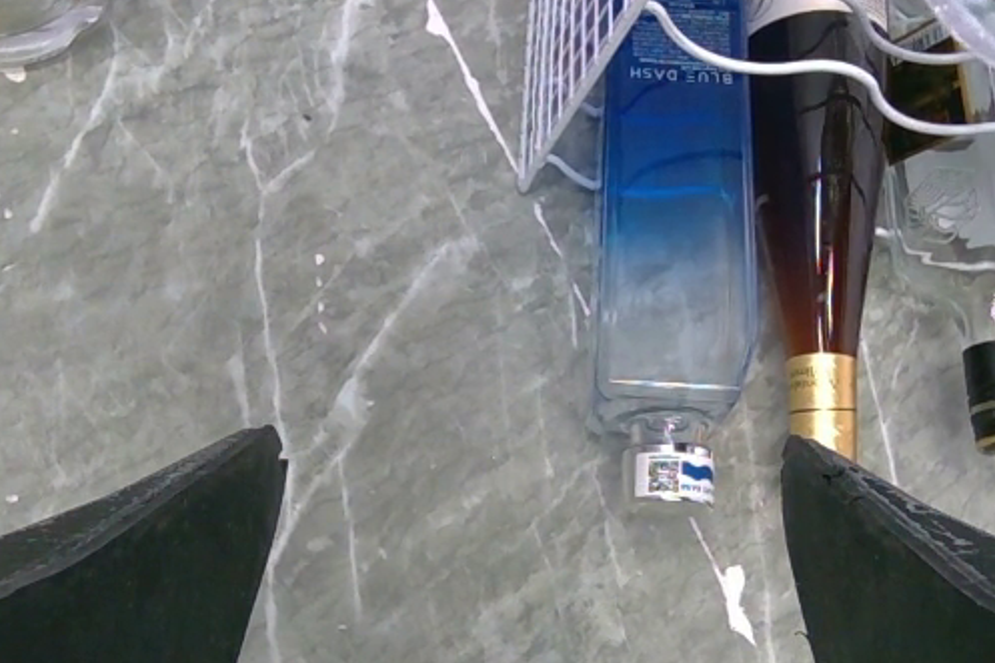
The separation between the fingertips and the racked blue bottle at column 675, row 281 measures 7.2 inches.
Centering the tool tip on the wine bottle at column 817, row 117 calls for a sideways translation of 4.7 inches to the right.
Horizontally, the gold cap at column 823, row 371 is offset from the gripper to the right.
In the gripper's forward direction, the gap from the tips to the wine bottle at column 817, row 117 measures 9.8 inches.
